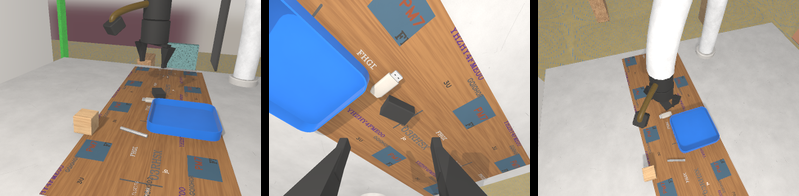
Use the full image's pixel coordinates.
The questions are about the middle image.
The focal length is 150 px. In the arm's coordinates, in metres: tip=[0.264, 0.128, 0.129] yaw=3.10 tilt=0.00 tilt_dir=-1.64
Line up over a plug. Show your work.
Plug: at (386, 84)
Going straight down, the gripper lands at: (394, 87)
Offset right in the picture ≈ -0.009 m
Offset up in the picture ≈ 0.007 m
Picture right, in the arm's axes = (cos(yaw), sin(yaw)) = (cos(3.10), sin(3.10)) = (-0.999, 0.042)
Picture up, in the arm's axes = (-sin(yaw), cos(yaw)) = (-0.042, -0.999)
Move = offset right * picture right + offset up * picture up = -0.009 * (-0.999, 0.042) + 0.007 * (-0.042, -0.999) = (0.009, -0.007) m
Target = tip + move = (0.264, 0.128) + (0.009, -0.007) = (0.273, 0.121) m
Length of the move = sqrt(0.009^2 + (-0.007)^2) = 0.011 m
Lined up before moving (within 0.02 m)? 0.011 < 0.02, so yes
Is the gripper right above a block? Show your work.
Block: at (397, 110)
Going straight down, the gripper lands at: (394, 87)
Offset right in the picture ≈ 0.004 m
Offset up in the picture ≈ -0.029 m
Picture right, in the arm's axes = (cos(yaw), sin(yaw)) = (cos(3.10), sin(3.10)) = (-0.999, 0.042)
Picture up, in the arm's axes = (-sin(yaw), cos(yaw)) = (-0.042, -0.999)
Move = offset right * picture right + offset up * picture up = 0.004 * (-0.999, 0.042) + (-0.029) * (-0.042, -0.999) = (-0.003, 0.029) m
Target = tip + move = (0.264, 0.128) + (-0.003, 0.029) = (0.261, 0.157) m
Length of the move = sqrt((-0.003)^2 + 0.029^2) = 0.029 m
Lined up (within 0.02 m)? 0.029 >= 0.02, so no
